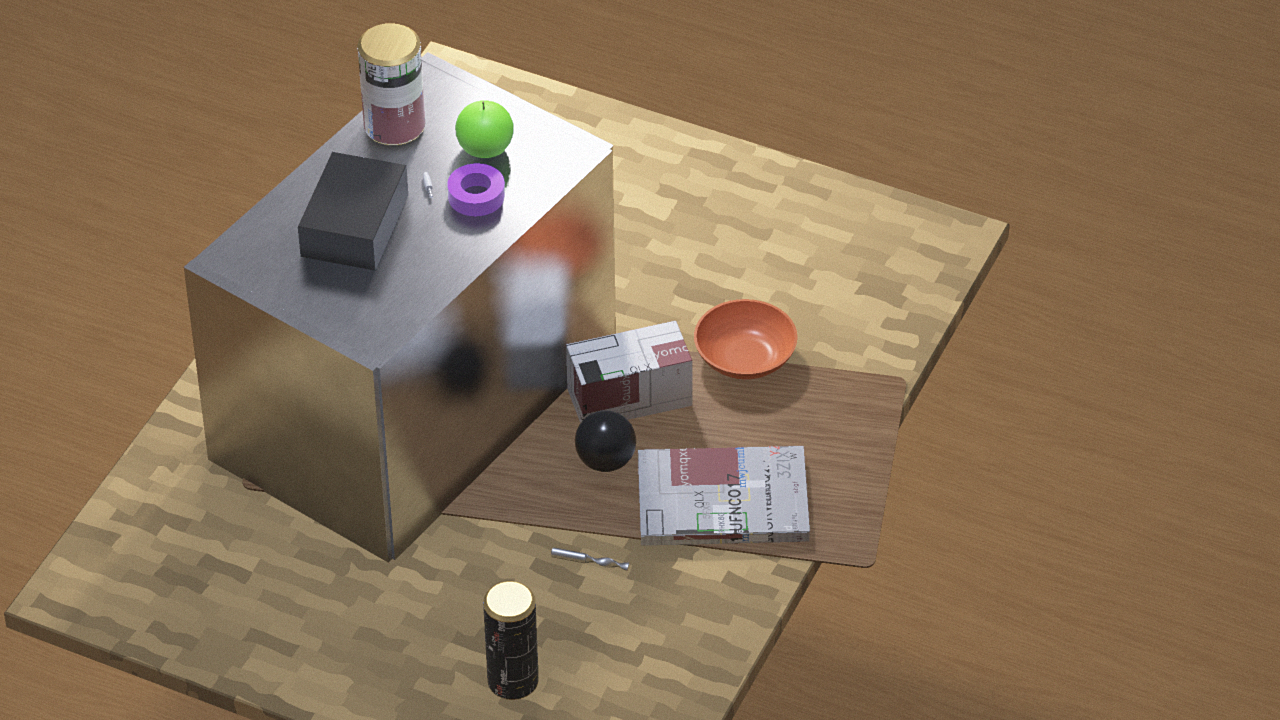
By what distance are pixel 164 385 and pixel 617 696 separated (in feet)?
5.107

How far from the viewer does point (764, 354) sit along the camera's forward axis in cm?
451.2

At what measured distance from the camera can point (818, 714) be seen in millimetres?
5175

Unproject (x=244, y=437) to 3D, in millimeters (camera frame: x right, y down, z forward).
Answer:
(-423, 83, 4341)

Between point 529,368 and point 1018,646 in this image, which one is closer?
point 529,368

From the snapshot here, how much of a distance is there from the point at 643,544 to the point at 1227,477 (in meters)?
1.370

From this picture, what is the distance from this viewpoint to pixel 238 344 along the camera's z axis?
4230 mm

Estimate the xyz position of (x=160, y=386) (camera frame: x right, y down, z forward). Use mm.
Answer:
(-659, 36, 5576)

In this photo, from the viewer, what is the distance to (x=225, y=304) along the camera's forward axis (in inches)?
165.23

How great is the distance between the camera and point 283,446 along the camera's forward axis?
4.302 m

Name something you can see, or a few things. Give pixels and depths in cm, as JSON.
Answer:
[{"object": "box", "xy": [631, 372], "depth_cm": 440.0}]

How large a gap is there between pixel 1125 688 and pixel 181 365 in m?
1.382

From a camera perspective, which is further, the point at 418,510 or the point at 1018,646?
the point at 1018,646

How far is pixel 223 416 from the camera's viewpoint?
4.341m

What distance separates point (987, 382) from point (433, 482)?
144.0 cm

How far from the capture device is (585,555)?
4.307 metres

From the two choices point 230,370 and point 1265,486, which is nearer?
point 230,370

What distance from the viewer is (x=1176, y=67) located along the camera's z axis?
236.42 inches
